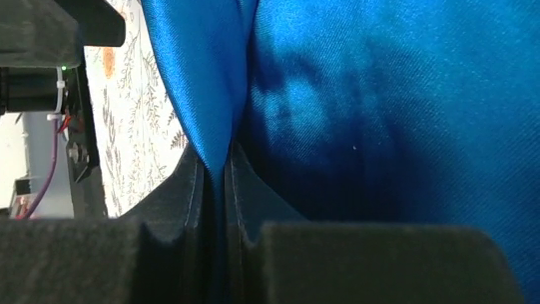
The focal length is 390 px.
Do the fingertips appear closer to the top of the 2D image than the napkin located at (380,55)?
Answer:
No.
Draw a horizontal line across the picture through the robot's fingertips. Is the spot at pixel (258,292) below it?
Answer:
Yes.
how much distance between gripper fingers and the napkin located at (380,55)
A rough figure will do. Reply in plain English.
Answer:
It's 3 inches.
